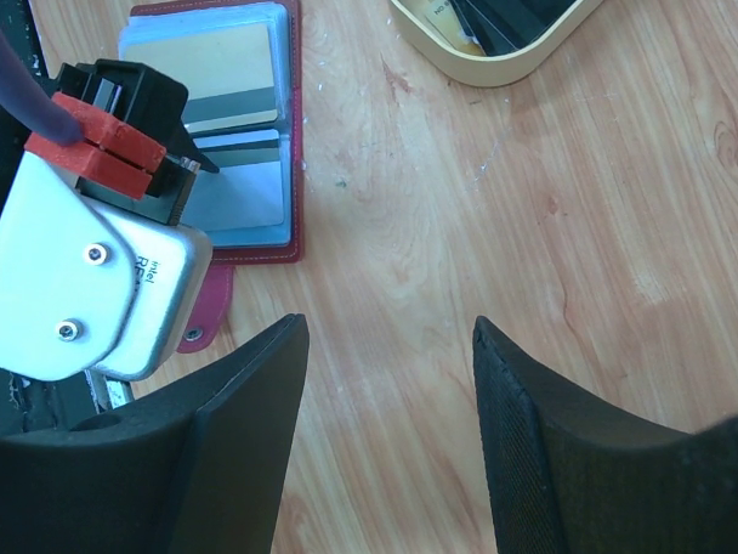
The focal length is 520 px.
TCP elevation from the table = 5.5 in.
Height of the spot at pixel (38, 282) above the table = 7.0 in.
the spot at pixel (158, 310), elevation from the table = 6.6 in.
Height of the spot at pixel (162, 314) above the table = 6.5 in.
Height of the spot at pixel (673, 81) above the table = 0.0 in.
